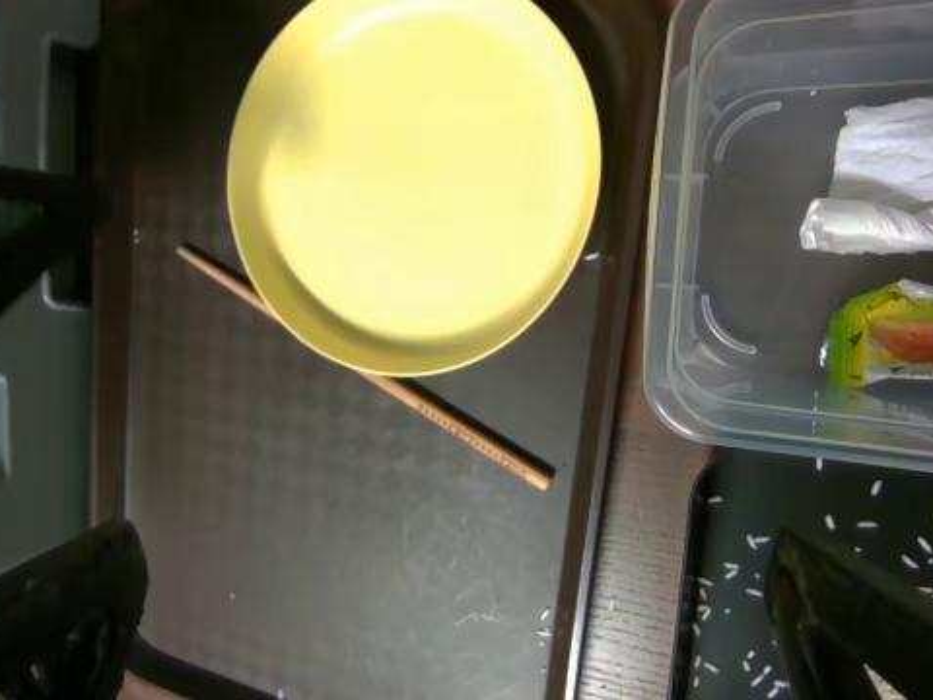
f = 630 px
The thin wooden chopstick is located 0.215 m from the end effector's fingertips.
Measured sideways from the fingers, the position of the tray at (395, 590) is 0.028 m to the left.
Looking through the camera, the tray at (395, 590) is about 0.333 m away.
